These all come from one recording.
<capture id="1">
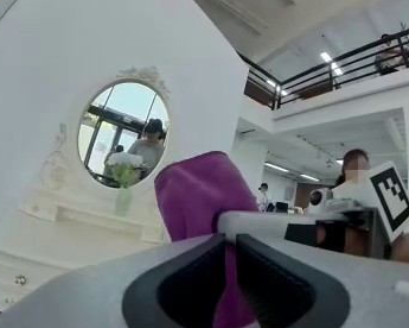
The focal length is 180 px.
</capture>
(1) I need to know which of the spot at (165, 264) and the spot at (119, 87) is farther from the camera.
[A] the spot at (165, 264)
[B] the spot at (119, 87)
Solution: [B]
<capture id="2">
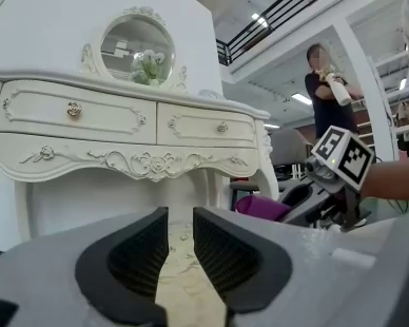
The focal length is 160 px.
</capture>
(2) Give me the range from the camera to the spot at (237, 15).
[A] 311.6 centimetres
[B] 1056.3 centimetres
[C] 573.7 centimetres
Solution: [A]
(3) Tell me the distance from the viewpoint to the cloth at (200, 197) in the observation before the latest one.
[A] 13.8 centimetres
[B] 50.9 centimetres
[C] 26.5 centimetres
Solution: [A]
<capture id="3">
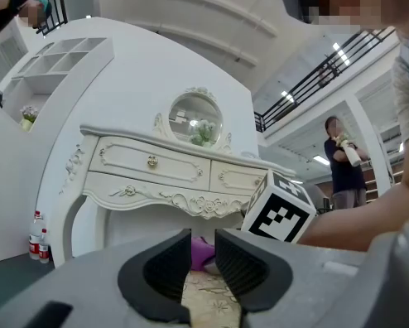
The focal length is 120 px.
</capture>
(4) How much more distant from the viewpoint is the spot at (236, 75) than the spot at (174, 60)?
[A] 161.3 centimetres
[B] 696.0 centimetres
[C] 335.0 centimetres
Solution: [C]
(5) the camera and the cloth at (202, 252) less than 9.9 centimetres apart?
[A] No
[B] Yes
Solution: [A]
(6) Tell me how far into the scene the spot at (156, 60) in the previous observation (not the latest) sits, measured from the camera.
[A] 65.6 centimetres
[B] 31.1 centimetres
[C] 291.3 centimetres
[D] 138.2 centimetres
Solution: [A]
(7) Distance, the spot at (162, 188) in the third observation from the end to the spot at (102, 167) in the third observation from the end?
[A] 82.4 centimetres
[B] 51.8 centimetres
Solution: [A]
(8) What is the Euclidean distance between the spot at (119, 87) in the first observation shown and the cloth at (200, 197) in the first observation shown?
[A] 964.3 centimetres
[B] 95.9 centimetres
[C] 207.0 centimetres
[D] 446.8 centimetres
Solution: [B]
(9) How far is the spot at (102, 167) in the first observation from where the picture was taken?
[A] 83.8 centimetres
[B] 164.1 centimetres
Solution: [A]
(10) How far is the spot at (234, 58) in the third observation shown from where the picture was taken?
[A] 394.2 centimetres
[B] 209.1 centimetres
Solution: [A]
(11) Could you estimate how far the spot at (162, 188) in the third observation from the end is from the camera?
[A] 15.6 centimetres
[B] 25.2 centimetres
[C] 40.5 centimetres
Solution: [A]
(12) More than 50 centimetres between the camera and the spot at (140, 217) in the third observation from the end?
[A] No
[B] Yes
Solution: [B]
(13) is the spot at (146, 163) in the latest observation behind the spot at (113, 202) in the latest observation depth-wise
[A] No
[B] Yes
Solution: [B]
